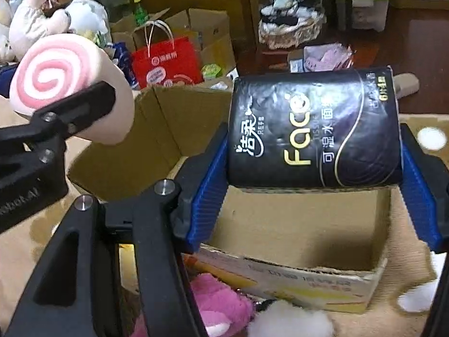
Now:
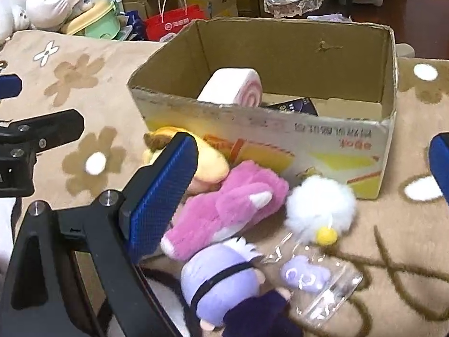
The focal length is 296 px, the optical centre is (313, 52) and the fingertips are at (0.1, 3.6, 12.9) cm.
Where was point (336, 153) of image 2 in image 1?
[307, 289]
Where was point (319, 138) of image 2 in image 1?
[282, 279]
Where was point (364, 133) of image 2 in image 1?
[340, 283]
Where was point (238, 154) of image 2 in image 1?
[194, 264]
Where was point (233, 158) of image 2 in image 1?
[189, 269]
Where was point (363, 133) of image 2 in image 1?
[339, 283]
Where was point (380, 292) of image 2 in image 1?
out of view
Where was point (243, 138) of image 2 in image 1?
[198, 259]
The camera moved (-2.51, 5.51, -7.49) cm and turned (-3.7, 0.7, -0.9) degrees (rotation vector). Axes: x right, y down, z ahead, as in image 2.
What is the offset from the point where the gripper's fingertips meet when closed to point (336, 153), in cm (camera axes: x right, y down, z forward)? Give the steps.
Same point in image 1: (307, 289)
Lens distortion: too large to triangulate
Estimated depth ≈ 21.9 cm
Right of the camera ≈ 1.8 cm
Down from the camera ≈ 7.7 cm
From the fingertips = (right, down, depth) − fingertips = (1.8, 7.7, 21.9) − (0.1, 3.6, 12.9) = (1.7, 4.1, 9.0) cm
Is that point where the fingertips would close? no
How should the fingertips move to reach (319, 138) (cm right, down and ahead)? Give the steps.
Same point in image 1: (282, 279)
Lens distortion: too large to triangulate
Estimated depth ≈ 21.3 cm
Right of the camera = (x − centre x) × depth / focal length = (319 − 313) × 21.3 / 296 = 0.4 cm
Down from the camera = (y − centre y) × depth / focal length = (138 − 52) × 21.3 / 296 = 6.2 cm
From the fingertips = (right, down, depth) − fingertips = (0.4, 6.2, 21.3) − (0.1, 3.6, 12.9) = (0.3, 2.6, 8.4) cm
Is that point where the fingertips would close? no
